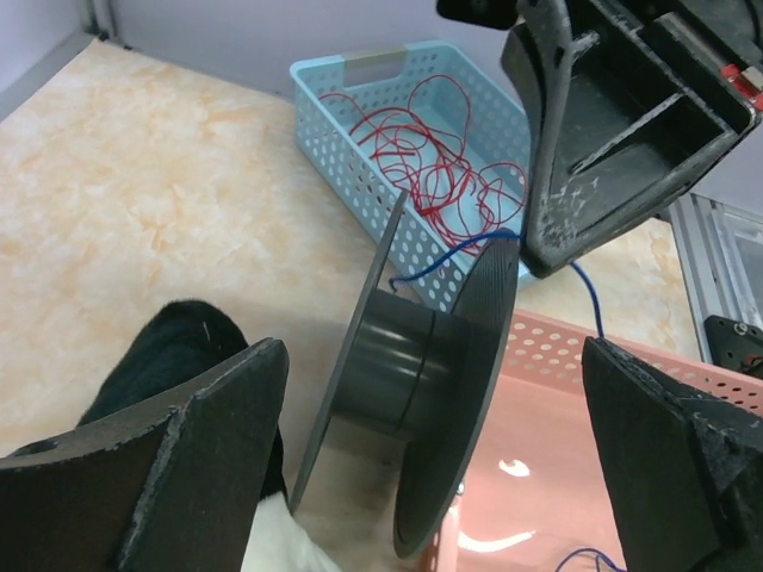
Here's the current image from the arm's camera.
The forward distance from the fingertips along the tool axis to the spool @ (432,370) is 0.064 m.
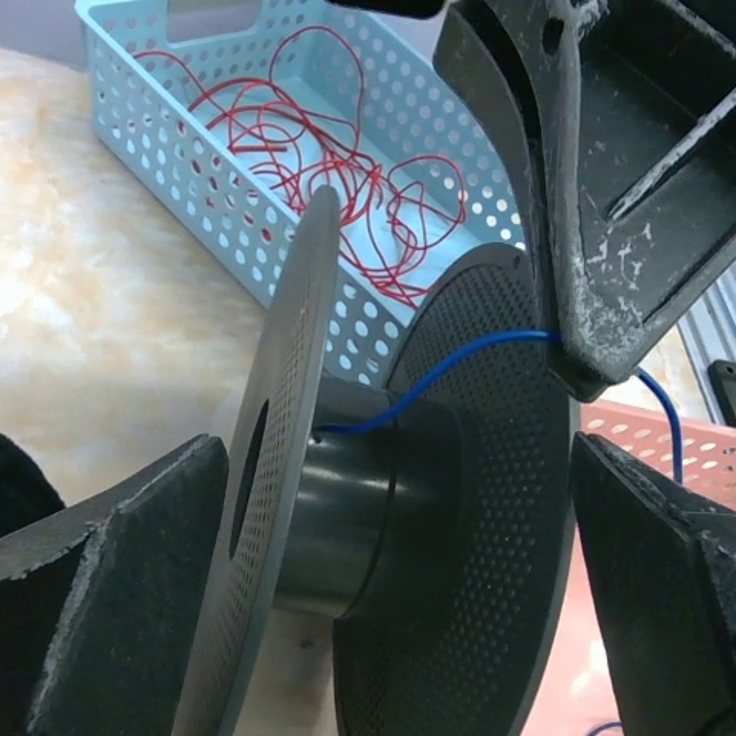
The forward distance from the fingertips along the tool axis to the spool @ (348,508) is 0.014 m.
